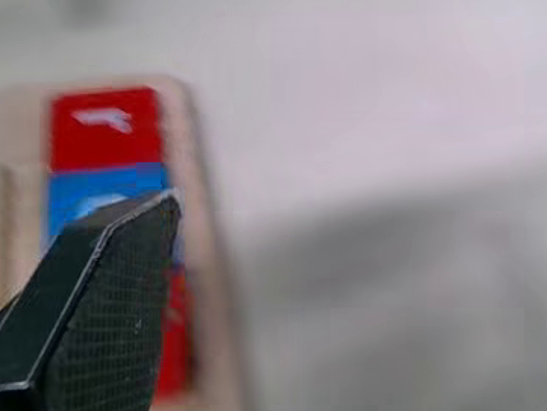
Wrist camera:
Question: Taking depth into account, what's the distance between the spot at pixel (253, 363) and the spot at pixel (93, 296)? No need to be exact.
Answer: 9 centimetres

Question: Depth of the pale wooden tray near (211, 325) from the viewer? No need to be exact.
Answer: 15 centimetres

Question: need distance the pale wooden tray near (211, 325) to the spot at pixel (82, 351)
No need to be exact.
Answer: 9 centimetres

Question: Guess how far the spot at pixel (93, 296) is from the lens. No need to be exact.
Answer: 7 centimetres

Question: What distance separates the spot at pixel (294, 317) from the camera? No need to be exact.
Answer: 16 centimetres

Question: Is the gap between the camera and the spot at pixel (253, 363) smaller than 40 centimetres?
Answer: yes

